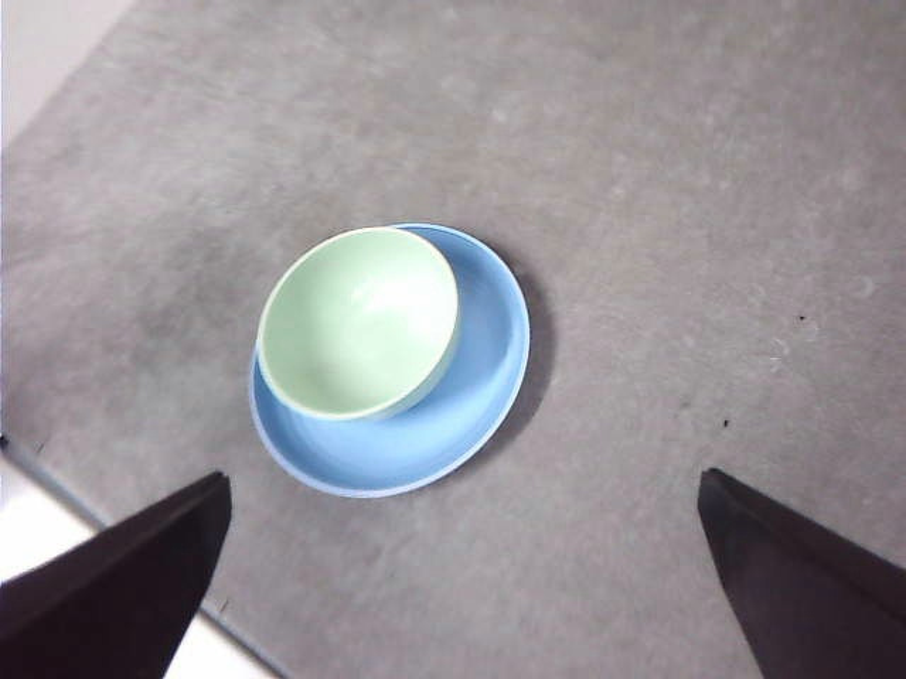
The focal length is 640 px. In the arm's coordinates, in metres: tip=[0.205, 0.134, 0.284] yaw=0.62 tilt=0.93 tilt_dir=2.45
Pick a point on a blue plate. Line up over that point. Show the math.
Blue plate: pixel (360, 459)
Spot straight below the gripper: (621, 628)
Offset right in the image ~ -0.152 m
Offset up in the image ~ 0.101 m
Image right, in the arm's axes = (cos(yaw), sin(yaw)) = (cos(0.62), sin(0.62)) = (0.814, 0.581)
Image up, in the arm's axes = (-sin(yaw), cos(yaw)) = (-0.581, 0.814)
Move = offset right * image right + offset up * image up = -0.152 * (0.814, 0.581) + 0.101 * (-0.581, 0.814) = (-0.182, -0.006) m
Goal = tip + move = (0.205, 0.134) + (-0.182, -0.006) = (0.023, 0.128) m
Distance to move = sqrt((-0.182)**2 + (-0.006)**2) = 0.182 m
Already lined up (within 0.02 m)? 0.182 >= 0.02, so no
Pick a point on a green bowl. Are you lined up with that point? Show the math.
Green bowl: pixel (357, 328)
Spot straight below the gripper: (621, 628)
Offset right in the image ~ -0.155 m
Offset up in the image ~ 0.192 m
Image right, in the arm's axes = (cos(yaw), sin(yaw)) = (cos(0.62), sin(0.62)) = (0.814, 0.581)
Image up, in the arm's axes = (-sin(yaw), cos(yaw)) = (-0.581, 0.814)
Move = offset right * image right + offset up * image up = -0.155 * (0.814, 0.581) + 0.192 * (-0.581, 0.814) = (-0.238, 0.066) m
Goal = tip + move = (0.205, 0.134) + (-0.238, 0.066) = (-0.033, 0.200) m
Distance to move = sqrt((-0.238)**2 + 0.066**2) = 0.247 m
Lined up (within 0.02 m)? 0.247 >= 0.02, so no
